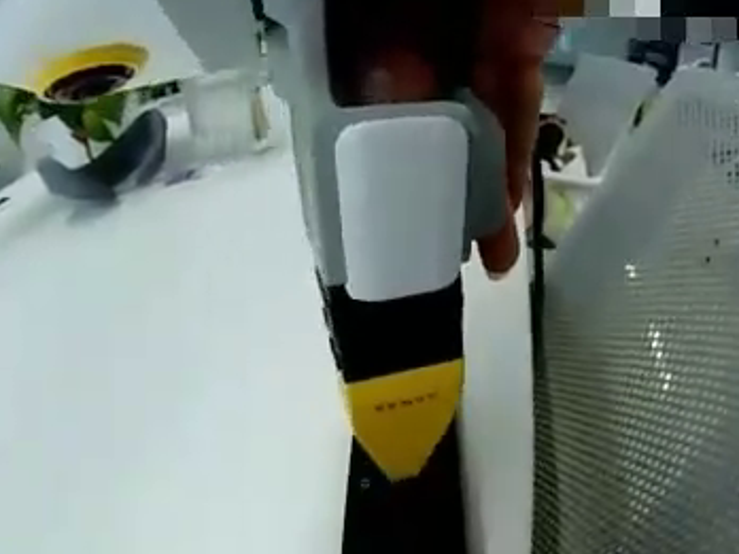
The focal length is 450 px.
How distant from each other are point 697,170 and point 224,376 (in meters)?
0.23

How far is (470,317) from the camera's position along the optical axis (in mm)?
223

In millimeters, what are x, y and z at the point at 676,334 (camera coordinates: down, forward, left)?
(16, 137, -112)

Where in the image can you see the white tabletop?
(24, 438)

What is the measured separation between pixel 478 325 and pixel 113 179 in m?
0.49

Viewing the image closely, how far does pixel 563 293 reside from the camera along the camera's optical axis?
0.22m

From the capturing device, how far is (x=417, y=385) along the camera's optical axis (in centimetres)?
8.8

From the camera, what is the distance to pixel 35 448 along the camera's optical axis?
16.6 centimetres

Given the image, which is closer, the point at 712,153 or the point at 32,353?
the point at 712,153

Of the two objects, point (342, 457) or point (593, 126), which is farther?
point (593, 126)

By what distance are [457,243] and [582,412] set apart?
0.14 metres

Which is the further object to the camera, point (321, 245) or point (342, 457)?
point (342, 457)

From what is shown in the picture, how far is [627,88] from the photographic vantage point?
98.4cm

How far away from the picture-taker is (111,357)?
22.2 centimetres

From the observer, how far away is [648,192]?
176mm

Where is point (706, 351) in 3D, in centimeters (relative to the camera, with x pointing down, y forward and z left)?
(2.0, 12.0, -11.4)

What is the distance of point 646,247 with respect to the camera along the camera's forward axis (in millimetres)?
169

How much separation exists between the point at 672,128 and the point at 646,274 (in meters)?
0.08
